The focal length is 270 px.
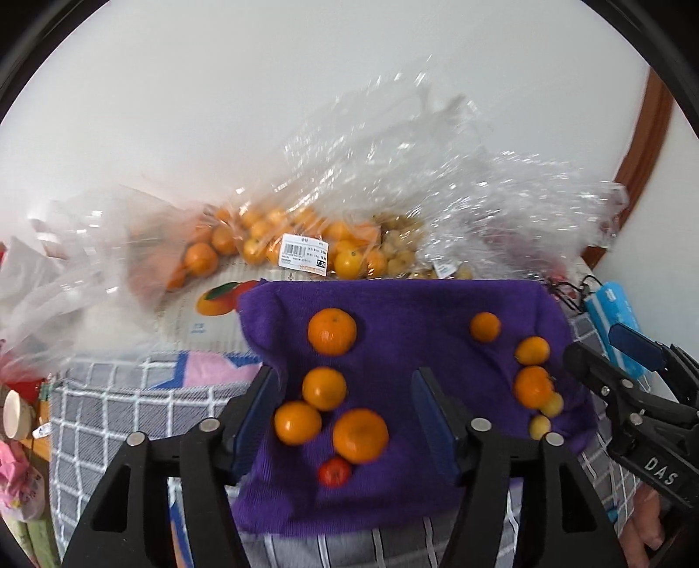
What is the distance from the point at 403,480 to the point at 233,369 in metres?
0.175

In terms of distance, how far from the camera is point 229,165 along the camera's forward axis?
0.283m

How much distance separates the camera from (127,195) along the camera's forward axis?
0.163 m

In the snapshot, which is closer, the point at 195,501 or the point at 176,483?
the point at 195,501

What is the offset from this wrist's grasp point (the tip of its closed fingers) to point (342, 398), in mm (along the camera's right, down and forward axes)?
(-2, 39, 69)

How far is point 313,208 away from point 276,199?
0.040m

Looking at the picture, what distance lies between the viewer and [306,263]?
28.5 centimetres

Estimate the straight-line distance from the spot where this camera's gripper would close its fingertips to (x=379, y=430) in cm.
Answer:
7.9

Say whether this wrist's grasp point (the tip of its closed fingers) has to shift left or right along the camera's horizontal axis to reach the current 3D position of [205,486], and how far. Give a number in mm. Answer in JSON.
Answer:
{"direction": "left", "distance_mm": 33}

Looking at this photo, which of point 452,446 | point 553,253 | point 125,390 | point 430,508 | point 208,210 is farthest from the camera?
point 208,210

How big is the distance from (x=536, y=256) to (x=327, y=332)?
269 mm

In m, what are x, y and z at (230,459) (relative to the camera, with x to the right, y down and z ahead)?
(-0.033, 0.045, 0.062)

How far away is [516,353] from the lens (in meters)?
0.247

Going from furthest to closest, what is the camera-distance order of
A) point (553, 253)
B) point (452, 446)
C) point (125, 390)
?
1. point (553, 253)
2. point (125, 390)
3. point (452, 446)

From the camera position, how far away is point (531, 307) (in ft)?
0.895

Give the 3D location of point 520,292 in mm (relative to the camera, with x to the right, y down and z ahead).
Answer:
(212, -13, 275)

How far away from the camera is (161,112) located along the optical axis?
0.660 ft

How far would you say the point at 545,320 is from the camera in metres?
0.263

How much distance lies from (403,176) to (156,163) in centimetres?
31.4

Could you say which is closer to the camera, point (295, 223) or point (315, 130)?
point (315, 130)

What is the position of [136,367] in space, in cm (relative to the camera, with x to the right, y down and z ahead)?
(-21.1, 6.4, 20.7)

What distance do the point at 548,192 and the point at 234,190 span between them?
1.154ft

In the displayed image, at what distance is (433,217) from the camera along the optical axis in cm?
27.4

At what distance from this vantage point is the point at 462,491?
16.6 cm

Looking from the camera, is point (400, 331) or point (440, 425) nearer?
point (440, 425)

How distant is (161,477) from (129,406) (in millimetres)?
206

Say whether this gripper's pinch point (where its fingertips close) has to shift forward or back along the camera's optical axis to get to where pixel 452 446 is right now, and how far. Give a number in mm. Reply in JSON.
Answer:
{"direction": "back", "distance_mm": 65}
